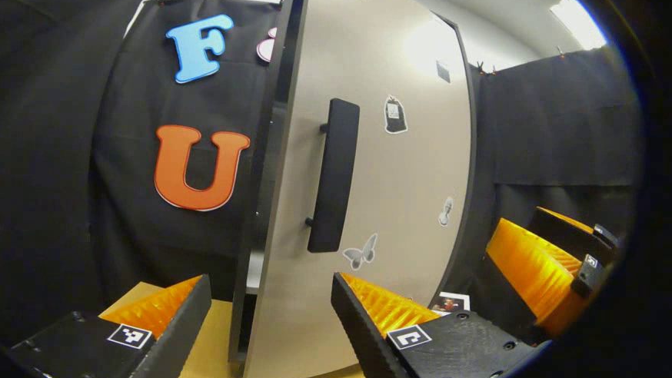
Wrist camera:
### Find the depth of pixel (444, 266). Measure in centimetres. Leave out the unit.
37.0

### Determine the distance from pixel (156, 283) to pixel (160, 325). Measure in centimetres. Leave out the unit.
82.9

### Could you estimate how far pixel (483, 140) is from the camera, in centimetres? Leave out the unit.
99.7

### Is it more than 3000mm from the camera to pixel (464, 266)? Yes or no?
No.

